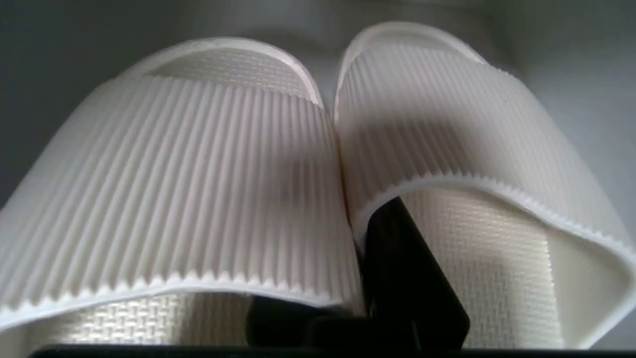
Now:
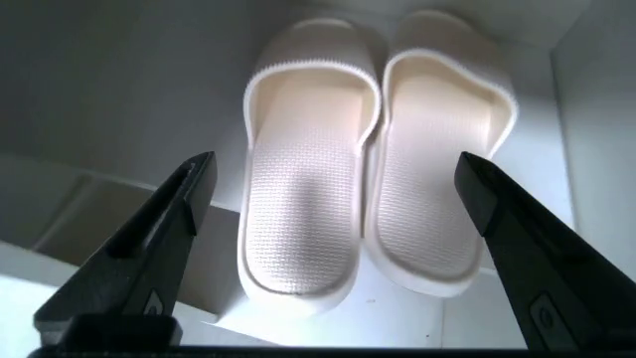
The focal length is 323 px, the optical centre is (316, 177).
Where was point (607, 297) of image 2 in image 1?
on the gripper
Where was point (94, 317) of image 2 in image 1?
on the gripper
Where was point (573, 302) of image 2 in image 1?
on the gripper
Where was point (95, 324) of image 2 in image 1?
on the gripper
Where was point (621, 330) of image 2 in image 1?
on the gripper
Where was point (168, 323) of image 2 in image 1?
on the gripper
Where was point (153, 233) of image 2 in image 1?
on the gripper
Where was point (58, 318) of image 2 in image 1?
on the gripper
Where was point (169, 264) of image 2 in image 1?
on the gripper
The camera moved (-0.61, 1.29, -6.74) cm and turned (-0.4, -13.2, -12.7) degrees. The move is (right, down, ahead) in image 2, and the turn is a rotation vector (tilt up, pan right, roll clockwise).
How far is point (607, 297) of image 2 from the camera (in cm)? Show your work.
In image 1: it moves with the camera, so can't triangulate
Depth ≈ 6.6 cm
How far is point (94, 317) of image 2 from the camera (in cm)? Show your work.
In image 1: it moves with the camera, so can't triangulate
Depth ≈ 6.0 cm
